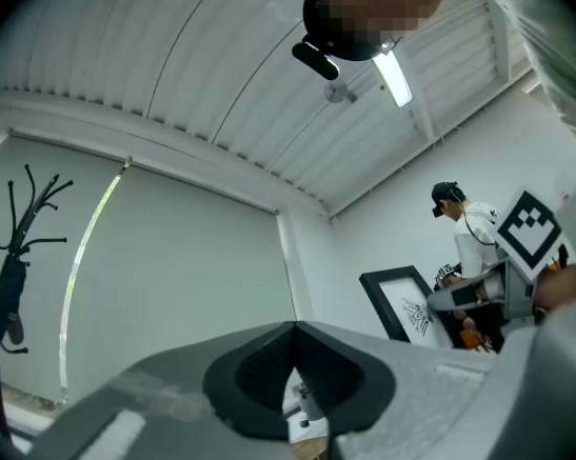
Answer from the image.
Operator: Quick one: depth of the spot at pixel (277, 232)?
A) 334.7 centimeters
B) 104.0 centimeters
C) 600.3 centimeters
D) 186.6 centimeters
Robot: D
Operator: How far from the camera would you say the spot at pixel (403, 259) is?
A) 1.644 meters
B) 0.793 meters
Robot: A
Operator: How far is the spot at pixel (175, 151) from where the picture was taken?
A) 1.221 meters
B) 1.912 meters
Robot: A
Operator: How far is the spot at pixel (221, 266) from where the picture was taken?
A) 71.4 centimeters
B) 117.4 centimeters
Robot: B
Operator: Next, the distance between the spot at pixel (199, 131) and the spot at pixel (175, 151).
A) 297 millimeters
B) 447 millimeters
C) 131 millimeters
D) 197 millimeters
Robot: A
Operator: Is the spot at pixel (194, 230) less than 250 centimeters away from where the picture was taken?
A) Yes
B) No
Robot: A
